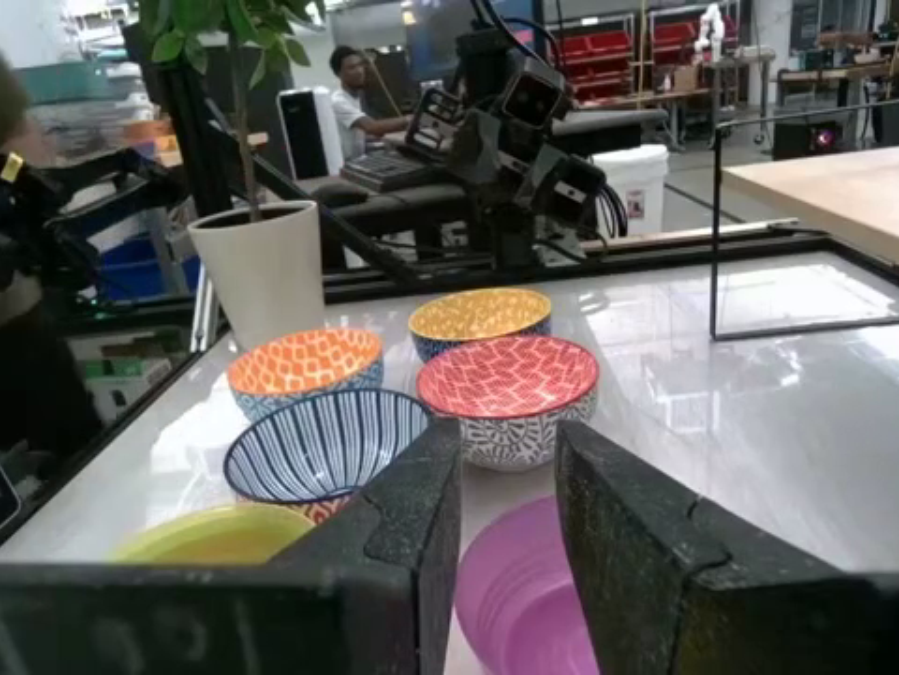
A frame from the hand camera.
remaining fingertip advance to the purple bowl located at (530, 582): 0.147 metres
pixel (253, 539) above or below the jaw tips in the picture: below
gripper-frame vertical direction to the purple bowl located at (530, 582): down
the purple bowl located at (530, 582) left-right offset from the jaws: 0.029 metres to the right
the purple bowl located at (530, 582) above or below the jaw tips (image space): below
